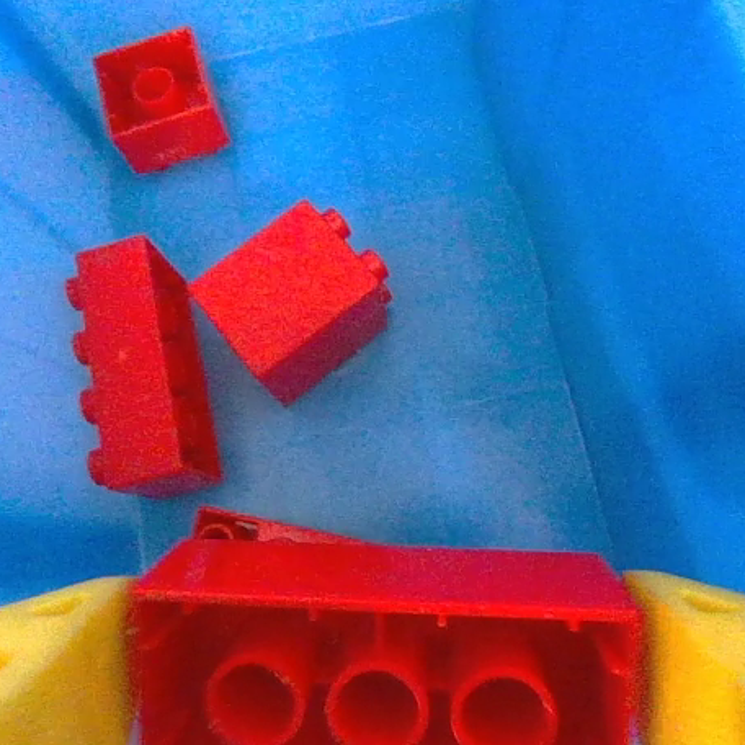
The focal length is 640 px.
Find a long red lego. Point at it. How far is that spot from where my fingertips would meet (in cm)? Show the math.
Where the fingertips would meet: pixel (378, 611), depth ≈ 9.3 cm
Long red lego: pixel (386, 649), depth ≈ 8.0 cm
Forward = object depth - fingertip depth = 8.0 - 9.3 = -1.3 cm
Right of the fingertips ≈ 0.1 cm
Down from the fingertips ≈ 0.0 cm
Total distance = √(forward² + right² + down²) = √((-1.3)² + 0.1² + 0.0²) = 1.3 cm
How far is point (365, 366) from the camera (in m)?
0.187
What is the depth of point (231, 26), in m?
0.212
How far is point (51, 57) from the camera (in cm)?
19.7
